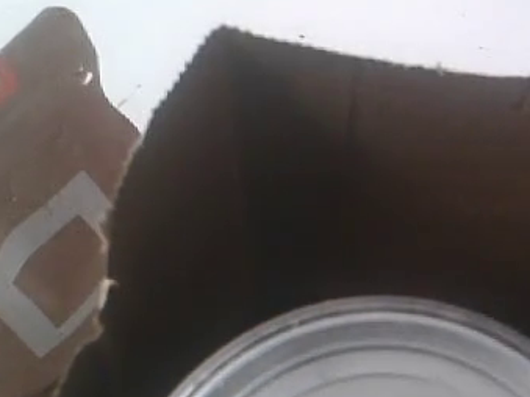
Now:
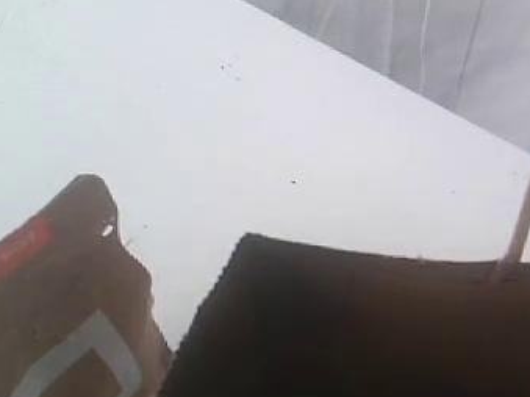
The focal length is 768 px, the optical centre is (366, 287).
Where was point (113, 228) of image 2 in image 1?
[93, 77]
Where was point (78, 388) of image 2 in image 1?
[66, 259]
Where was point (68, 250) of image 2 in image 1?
[39, 101]
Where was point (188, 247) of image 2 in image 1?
hidden
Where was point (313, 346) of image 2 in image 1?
[315, 200]
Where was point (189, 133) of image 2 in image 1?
out of view
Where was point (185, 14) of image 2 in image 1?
out of view
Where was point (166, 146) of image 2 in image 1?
out of view
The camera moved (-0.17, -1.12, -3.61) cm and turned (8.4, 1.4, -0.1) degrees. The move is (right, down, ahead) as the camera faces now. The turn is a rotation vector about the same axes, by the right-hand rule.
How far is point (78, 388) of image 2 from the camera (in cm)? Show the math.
In image 1: (66, 259)
Lens distortion: small
With the camera's turn undone = (66, 259) rotated by (-8.4, -1.4, 0.1) degrees = (42, 372)
Disparity in x = 42 - 78 = -36 px
Pixels from centre = 42 - 366 = -324 px
Depth = (focal length * move right - pixels from centre * move ahead) / disparity = (768 * (-0.17) - (-324) * (-3.61)) / (-36) = (-130.56 - 1169.64) / (-36) = -1300.2 / (-36) = 36.1 cm
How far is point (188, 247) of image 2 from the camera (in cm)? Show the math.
In image 1: hidden, so can't triangulate
Depth by eye: about 53.0 cm
